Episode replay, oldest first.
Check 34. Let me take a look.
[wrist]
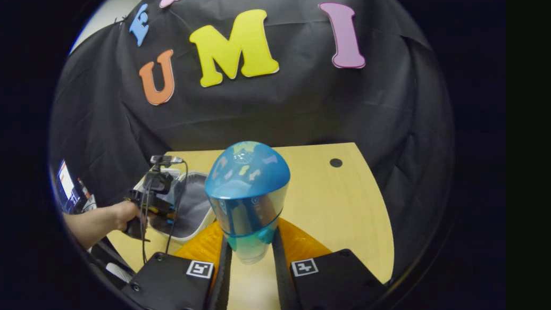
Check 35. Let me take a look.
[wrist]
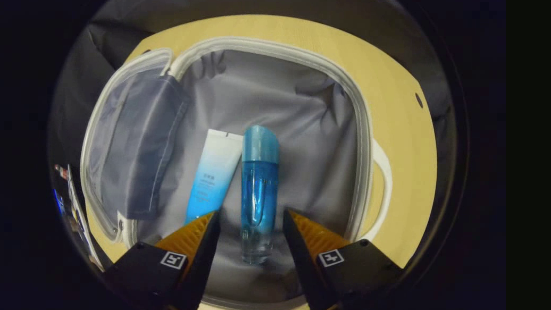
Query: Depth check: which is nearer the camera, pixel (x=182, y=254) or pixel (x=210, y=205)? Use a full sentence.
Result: In the depth comparison of pixel (x=182, y=254) and pixel (x=210, y=205), the closer one is pixel (x=182, y=254).
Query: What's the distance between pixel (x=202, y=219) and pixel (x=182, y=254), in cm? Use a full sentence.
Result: The segment joining pixel (x=202, y=219) and pixel (x=182, y=254) has a length of 6.1 centimetres.
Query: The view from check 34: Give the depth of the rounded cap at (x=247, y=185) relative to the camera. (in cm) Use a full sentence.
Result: Relative to the camera, the rounded cap at (x=247, y=185) sits at a depth of 7.2 centimetres.
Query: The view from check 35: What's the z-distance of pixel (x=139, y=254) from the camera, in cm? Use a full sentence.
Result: From where the picture was taken, pixel (x=139, y=254) is about 5.6 centimetres away.
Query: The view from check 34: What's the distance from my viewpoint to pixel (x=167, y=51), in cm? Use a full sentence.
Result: Pixel (x=167, y=51) is at a depth of 60.3 centimetres.
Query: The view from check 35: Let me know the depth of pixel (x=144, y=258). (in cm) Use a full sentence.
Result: Pixel (x=144, y=258) appears at a camera distance of 5.5 centimetres.
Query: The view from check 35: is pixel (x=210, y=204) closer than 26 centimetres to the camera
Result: Yes
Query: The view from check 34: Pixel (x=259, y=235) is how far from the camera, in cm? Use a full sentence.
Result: Relative to the camera, pixel (x=259, y=235) sits at a depth of 9.2 centimetres.
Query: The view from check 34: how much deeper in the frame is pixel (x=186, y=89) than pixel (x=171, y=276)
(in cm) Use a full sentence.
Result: Taking pixel (x=171, y=276) as the reference, pixel (x=186, y=89) is farther away by 68.4 centimetres.
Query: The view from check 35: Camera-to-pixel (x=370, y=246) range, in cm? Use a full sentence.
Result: Pixel (x=370, y=246) appears at a camera distance of 7.9 centimetres.
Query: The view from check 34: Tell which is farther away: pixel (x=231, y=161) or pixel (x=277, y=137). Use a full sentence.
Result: For pixel (x=231, y=161) versus pixel (x=277, y=137), the deeper object is pixel (x=277, y=137).
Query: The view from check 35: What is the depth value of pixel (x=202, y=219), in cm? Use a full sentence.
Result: Pixel (x=202, y=219) sits 12.8 centimetres from the camera.
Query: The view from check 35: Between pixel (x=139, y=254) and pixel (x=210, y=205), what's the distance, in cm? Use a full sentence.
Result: Between pixel (x=139, y=254) and pixel (x=210, y=205), the distance is 10.0 centimetres.
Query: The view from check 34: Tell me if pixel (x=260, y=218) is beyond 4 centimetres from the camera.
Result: Yes
